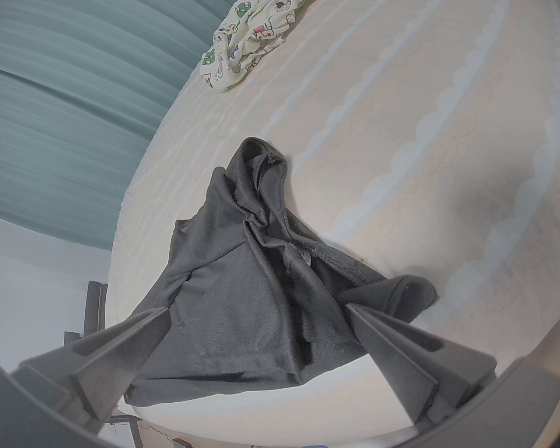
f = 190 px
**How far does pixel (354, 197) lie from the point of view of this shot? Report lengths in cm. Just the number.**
13.3

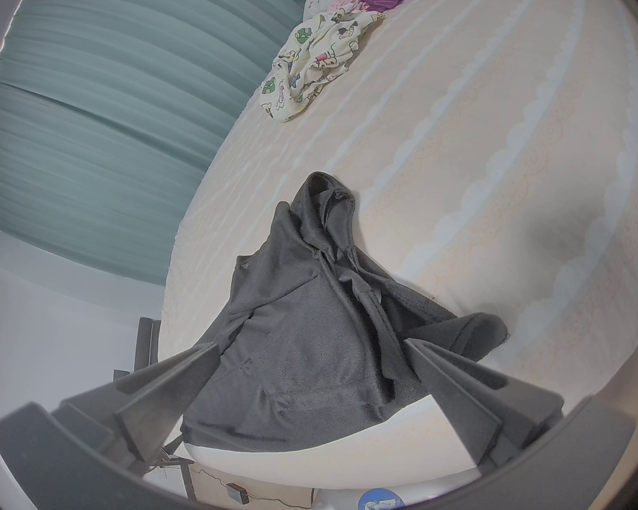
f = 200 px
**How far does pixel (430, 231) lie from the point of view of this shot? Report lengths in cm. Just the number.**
13.0

